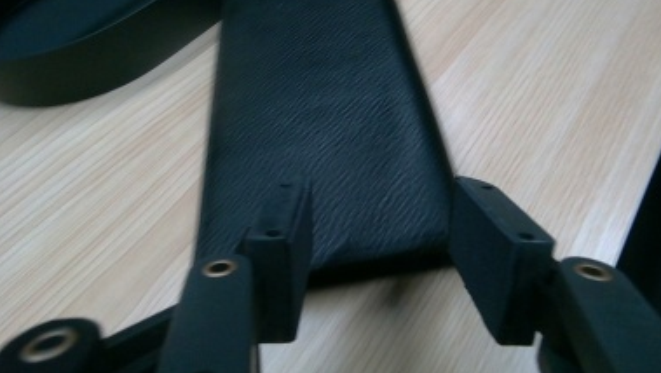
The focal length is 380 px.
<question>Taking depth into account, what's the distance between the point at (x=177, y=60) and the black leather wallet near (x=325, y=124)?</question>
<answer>4.6 in</answer>
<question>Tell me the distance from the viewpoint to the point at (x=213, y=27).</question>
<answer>9.1 in</answer>
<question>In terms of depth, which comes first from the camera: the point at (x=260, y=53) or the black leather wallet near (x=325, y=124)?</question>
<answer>the black leather wallet near (x=325, y=124)</answer>
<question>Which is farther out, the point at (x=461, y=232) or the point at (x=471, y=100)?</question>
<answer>the point at (x=471, y=100)</answer>
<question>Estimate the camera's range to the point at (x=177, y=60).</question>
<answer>8.6 in</answer>
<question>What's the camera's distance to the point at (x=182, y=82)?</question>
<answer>8.1 in</answer>
